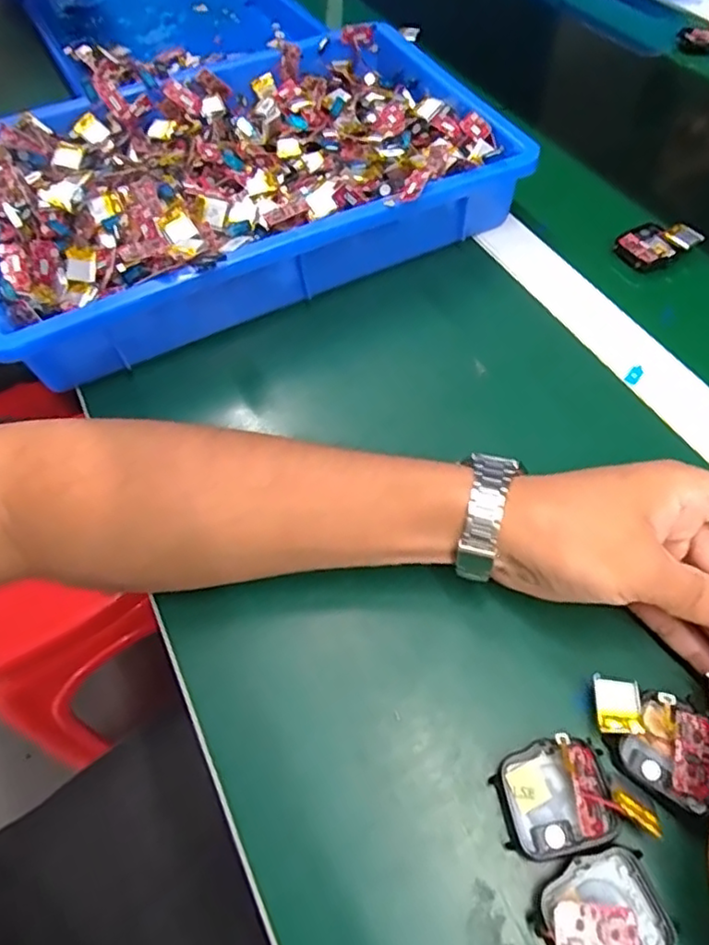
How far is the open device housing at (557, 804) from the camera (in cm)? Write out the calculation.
Edge pixels: (538, 739), (573, 854)
Actual size ~ 4.9 cm
Size in pixels = sqrt((573 - 538)**2 + (854 - 739)**2) = 120 px
Focal length ~ 620 px
Depth = focal length * actual size / size in pixels = 620 * 4.9 / 120 = 25.3 cm
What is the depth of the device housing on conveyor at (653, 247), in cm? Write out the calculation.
Edge pixels: (621, 259), (690, 225)
Actual size ~ 5.7 cm
Size in pixels = sqrt((690 - 621)**2 + (259 - 225)**2) = 77 px
Depth = focal length * actual size / size in pixels = 620 * 5.7 / 77 = 45.9 cm
